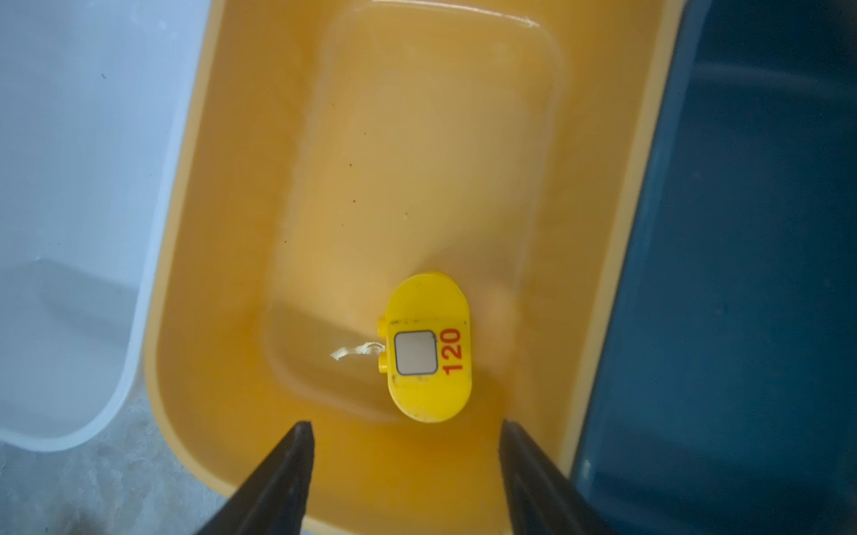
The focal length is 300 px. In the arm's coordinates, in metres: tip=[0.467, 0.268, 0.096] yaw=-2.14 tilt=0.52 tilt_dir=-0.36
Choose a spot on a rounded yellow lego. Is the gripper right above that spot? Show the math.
Rounded yellow lego: pixel (424, 326)
Where the gripper would land: (413, 390)
Gap right in the picture ≈ 0.005 m
Gap up in the picture ≈ 0.028 m
Picture right, in the arm's axes = (cos(yaw), sin(yaw)) = (cos(-2.14), sin(-2.14)) = (-0.539, -0.842)
Picture up, in the arm's axes = (-sin(yaw), cos(yaw)) = (0.842, -0.539)
Move = gap right · picture right + gap up · picture up = 0.005 · (-0.539, -0.842) + 0.028 · (0.842, -0.539) = (0.021, -0.019) m
Target = tip + move = (0.467, 0.268) + (0.021, -0.019) = (0.488, 0.249) m
Length of the move = √(0.021² + (-0.019)²) = 0.028 m
Lined up (within 0.02 m)? 0.028 ≥ 0.02, so no
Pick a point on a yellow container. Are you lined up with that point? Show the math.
Yellow container: pixel (406, 138)
Where the gripper would land: (413, 390)
Gap right in the picture ≈ -0.006 m
Gap up in the picture ≈ 0.121 m
Picture right, in the arm's axes = (cos(yaw), sin(yaw)) = (cos(-2.14), sin(-2.14)) = (-0.539, -0.842)
Picture up, in the arm's axes = (-sin(yaw), cos(yaw)) = (0.842, -0.539)
Move = gap right · picture right + gap up · picture up = -0.006 · (-0.539, -0.842) + 0.121 · (0.842, -0.539) = (0.105, -0.060) m
Target = tip + move = (0.467, 0.268) + (0.105, -0.060) = (0.572, 0.208) m
Length of the move = √(0.105² + (-0.060)²) = 0.121 m
Lined up (within 0.02 m)? 0.121 ≥ 0.02, so no
